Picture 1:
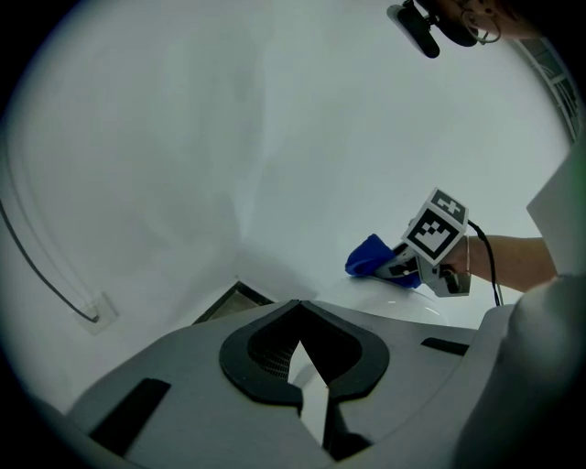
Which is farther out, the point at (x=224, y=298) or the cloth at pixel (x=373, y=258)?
the point at (x=224, y=298)

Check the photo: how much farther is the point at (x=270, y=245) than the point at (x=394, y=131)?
0.252 meters

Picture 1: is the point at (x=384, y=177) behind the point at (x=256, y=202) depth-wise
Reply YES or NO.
NO

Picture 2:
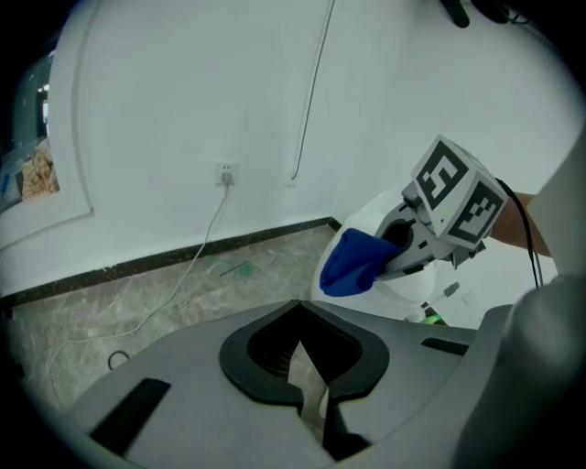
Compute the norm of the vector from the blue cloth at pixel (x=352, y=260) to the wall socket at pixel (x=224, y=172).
0.527 meters

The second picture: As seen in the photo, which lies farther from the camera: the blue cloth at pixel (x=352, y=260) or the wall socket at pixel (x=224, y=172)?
the wall socket

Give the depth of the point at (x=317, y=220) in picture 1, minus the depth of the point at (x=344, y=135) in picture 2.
-0.199 meters

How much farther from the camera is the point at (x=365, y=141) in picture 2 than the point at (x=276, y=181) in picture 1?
0.350 meters

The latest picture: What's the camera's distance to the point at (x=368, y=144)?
0.856 meters

